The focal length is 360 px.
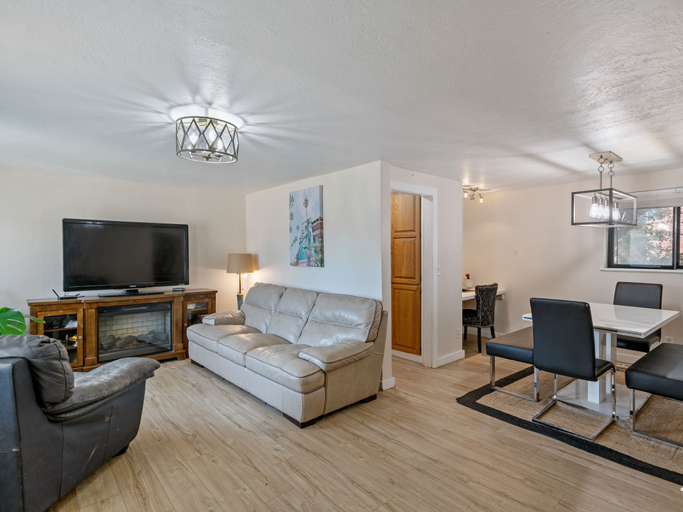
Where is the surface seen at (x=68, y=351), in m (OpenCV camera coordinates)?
(-2.97, 1.04, 3.82)

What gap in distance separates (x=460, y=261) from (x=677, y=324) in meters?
2.39

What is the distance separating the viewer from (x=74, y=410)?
184cm

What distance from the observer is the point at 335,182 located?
3.94m

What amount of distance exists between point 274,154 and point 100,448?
97.6 inches

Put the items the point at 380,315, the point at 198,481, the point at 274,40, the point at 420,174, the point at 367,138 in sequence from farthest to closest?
the point at 420,174
the point at 380,315
the point at 367,138
the point at 198,481
the point at 274,40

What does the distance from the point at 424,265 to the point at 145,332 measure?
3.52m

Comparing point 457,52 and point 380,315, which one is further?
point 380,315

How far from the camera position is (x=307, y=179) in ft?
14.1

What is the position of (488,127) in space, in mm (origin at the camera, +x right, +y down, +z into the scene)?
(1033, -911, 2583)

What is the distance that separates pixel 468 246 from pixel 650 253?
2.23m

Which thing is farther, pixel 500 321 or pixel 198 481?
pixel 500 321

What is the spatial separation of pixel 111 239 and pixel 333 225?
263cm

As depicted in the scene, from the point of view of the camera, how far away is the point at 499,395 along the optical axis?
135 inches

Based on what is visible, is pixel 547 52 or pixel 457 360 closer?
pixel 547 52

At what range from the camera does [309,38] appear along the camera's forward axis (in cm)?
148

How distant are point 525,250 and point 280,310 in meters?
3.61

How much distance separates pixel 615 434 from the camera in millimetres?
2741

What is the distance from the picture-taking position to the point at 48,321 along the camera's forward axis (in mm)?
3667

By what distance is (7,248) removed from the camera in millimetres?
3735

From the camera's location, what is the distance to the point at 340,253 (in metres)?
3.88

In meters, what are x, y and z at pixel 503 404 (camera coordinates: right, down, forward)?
(1.43, 1.31, 3.24)

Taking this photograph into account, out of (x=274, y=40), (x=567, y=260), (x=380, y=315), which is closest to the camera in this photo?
(x=274, y=40)
